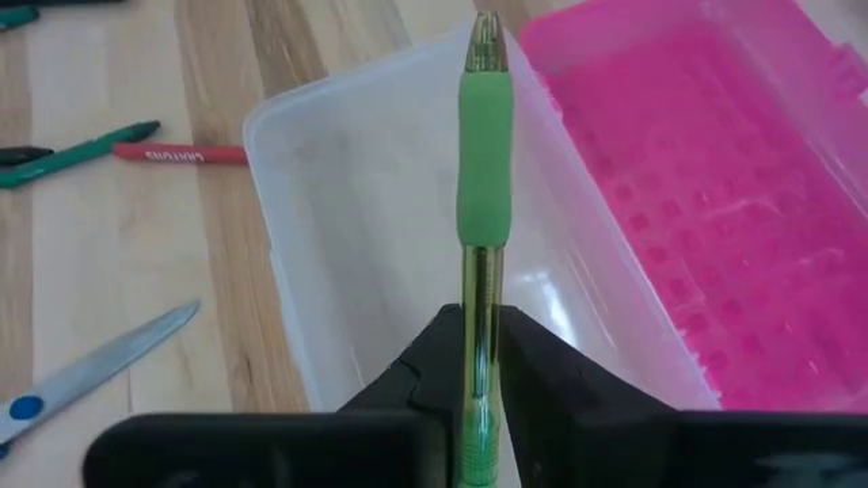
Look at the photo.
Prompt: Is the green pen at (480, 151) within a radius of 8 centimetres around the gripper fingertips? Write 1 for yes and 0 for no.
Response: 1

